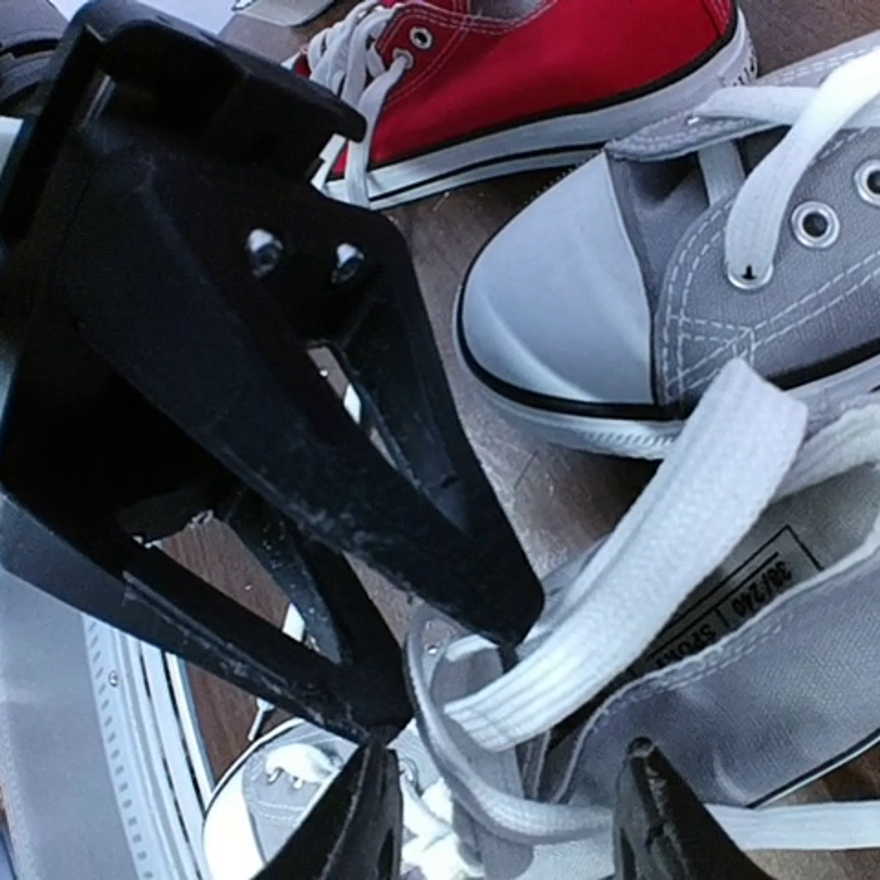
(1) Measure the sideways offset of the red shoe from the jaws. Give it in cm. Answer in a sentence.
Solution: With respect to the gripper tips, the lateral displacement of the red shoe is 0.8 centimeters left.
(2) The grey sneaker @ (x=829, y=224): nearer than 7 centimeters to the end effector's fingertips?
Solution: no
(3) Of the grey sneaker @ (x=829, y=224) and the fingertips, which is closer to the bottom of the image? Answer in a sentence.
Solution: The fingertips are closer to the bottom edge than the grey sneaker @ (x=829, y=224).
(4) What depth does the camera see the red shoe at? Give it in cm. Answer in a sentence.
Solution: Looking through the camera, the red shoe is about 18.1 centimeters away.
